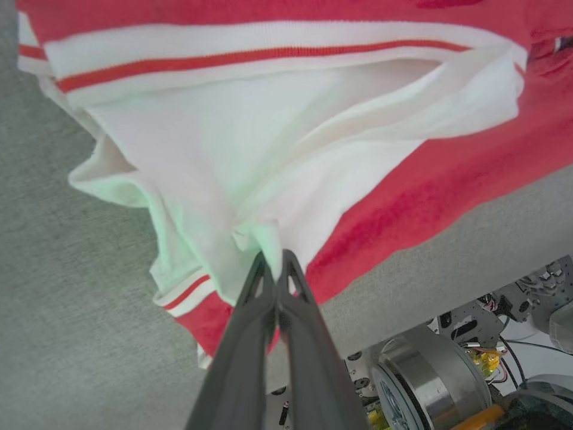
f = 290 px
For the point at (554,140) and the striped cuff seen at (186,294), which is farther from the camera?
The point at (554,140), it's more distant.
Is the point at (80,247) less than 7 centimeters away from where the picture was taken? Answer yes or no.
No.
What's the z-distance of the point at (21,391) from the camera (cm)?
15.7 centimeters or so.
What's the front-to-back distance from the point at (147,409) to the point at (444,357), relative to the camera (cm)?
Close to 19.8 centimeters.
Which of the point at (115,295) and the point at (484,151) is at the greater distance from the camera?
The point at (484,151) is more distant.
